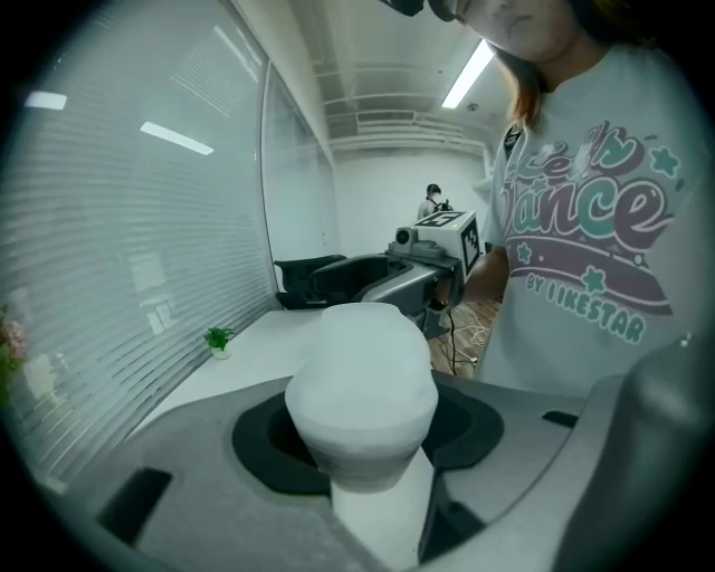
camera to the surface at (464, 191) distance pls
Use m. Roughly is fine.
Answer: 2.7 m
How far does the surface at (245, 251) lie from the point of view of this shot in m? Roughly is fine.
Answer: 0.6 m
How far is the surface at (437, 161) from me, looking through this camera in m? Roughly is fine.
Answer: 2.6 m
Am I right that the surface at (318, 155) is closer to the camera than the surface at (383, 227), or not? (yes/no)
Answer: yes
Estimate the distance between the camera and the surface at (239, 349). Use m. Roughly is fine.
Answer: 0.4 m
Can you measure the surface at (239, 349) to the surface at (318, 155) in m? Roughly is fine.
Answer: 2.3 m
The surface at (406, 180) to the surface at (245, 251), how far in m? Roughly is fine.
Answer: 3.0 m
